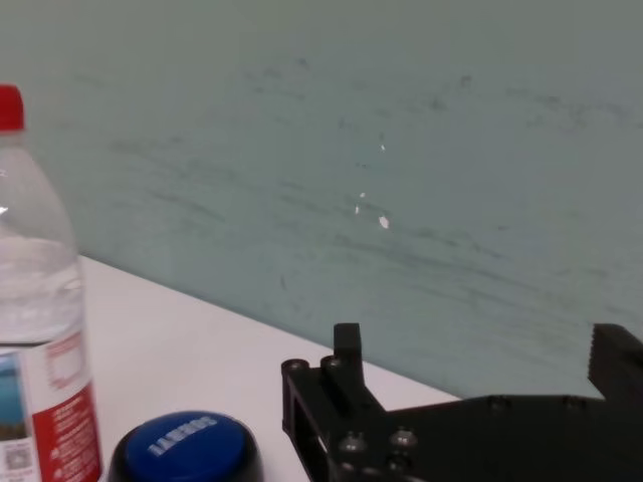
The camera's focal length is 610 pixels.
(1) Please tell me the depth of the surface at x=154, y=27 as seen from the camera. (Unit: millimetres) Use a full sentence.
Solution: The estimated depth of the surface at x=154, y=27 from the camera is 594mm.
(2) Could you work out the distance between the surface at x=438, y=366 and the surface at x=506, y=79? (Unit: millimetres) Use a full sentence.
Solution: A string stretched from the surface at x=438, y=366 to the surface at x=506, y=79 would measure 222mm.
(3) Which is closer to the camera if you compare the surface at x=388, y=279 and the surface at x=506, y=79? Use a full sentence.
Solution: When the surface at x=388, y=279 and the surface at x=506, y=79 are compared by distance to the camera, the closer is the surface at x=506, y=79.
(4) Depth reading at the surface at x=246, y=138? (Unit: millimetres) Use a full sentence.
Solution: Judging by eye, the surface at x=246, y=138 is 552mm from the camera.
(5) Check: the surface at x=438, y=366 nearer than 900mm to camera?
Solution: Yes.
